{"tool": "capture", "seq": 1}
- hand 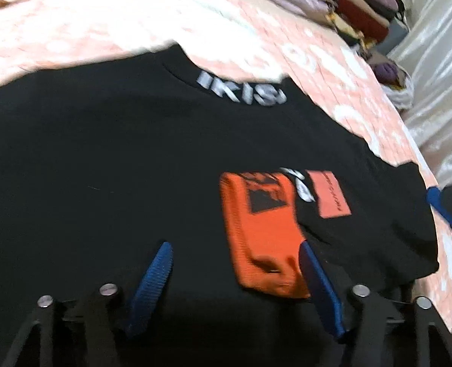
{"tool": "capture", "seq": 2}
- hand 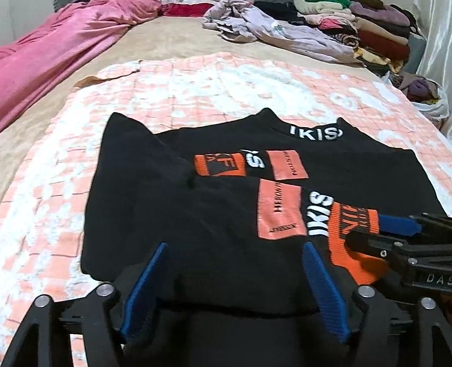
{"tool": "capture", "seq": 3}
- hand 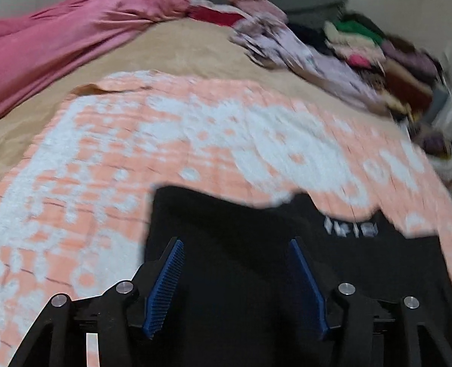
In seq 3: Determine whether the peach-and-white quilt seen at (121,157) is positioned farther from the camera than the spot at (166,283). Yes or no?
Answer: Yes
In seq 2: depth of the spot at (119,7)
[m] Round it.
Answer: 0.83
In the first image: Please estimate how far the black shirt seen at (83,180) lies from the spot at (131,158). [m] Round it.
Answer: 0.03
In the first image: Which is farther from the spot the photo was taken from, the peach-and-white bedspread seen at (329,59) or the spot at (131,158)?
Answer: peach-and-white bedspread seen at (329,59)
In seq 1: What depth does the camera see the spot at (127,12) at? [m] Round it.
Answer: 0.23
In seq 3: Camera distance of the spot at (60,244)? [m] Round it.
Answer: 0.17
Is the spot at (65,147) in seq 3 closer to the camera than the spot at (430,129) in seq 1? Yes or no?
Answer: Yes
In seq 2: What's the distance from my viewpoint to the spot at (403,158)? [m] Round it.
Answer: 0.30
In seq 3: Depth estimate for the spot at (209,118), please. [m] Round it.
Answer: 0.37
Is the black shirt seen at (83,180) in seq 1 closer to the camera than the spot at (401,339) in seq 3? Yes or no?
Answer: No
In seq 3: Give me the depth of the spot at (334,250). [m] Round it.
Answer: 0.22
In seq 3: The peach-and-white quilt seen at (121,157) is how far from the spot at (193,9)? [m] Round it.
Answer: 1.45
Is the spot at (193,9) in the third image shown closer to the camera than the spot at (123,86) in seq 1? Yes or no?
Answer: No
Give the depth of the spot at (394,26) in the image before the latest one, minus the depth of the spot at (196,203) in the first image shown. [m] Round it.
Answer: 1.00
